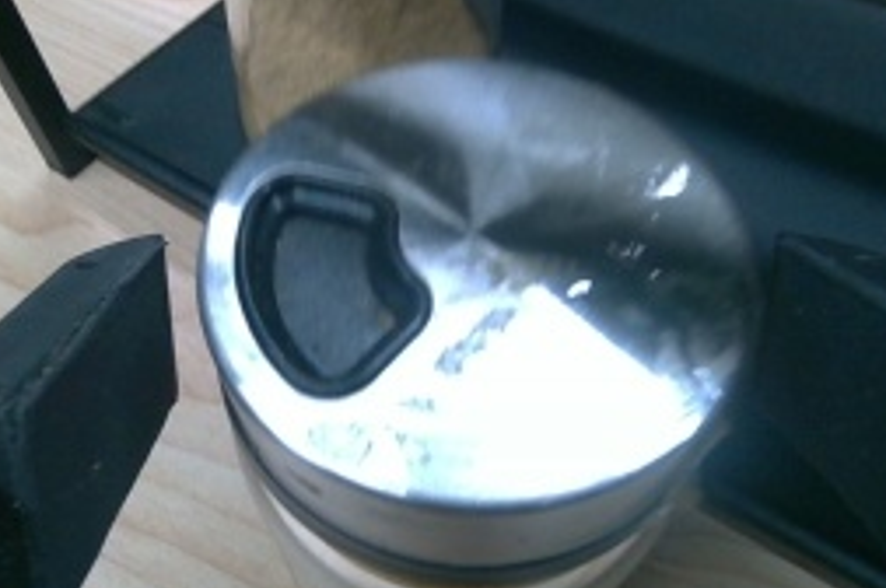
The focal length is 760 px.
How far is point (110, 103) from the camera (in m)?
0.221
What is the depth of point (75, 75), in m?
0.248
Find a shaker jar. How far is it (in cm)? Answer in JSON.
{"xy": [474, 362], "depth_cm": 6.3}
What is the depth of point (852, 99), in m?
0.221
